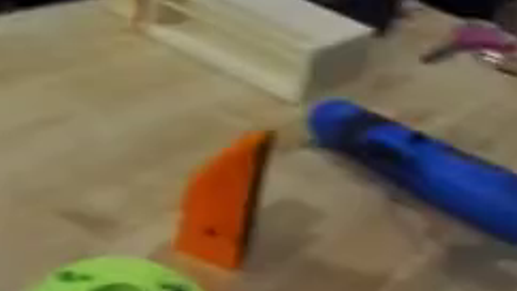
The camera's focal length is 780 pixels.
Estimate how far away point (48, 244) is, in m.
0.444
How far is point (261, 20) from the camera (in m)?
0.691
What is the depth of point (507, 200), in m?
0.535
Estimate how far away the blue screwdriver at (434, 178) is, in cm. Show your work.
Real size ≈ 4.6 cm
Edges: (424, 202), (450, 144)
Size in pixels = √((450 - 424)² + (202 - 144)²) = 64 px
Distance = focal length · real size / size in pixels = 780 · 4.6 / 64 = 56.1 cm
